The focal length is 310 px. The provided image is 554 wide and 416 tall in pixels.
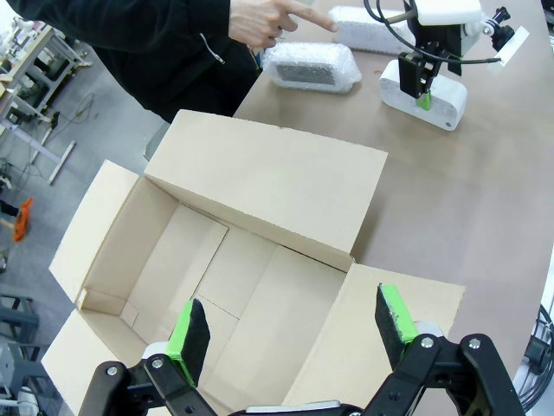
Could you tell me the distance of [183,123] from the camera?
0.469m

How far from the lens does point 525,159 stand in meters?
0.367

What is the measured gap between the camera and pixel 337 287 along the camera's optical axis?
39.9cm

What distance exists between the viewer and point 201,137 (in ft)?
1.447

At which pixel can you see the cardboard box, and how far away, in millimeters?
(260, 173), 380 millimeters

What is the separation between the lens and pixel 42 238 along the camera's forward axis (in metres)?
2.185

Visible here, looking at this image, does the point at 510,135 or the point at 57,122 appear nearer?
the point at 510,135

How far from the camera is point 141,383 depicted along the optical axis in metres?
0.087

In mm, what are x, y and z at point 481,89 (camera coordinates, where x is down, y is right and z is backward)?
(-212, 357, -433)

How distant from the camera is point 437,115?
414 millimetres

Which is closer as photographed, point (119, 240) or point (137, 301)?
point (119, 240)

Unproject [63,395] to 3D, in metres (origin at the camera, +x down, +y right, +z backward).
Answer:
(0.265, -0.307, -0.319)

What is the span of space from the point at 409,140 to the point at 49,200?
2.974 meters

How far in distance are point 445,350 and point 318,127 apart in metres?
0.467

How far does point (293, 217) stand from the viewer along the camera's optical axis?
1.130 ft

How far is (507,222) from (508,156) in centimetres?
10.8

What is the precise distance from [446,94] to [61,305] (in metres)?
2.450

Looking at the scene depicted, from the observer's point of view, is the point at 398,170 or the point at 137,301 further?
the point at 137,301
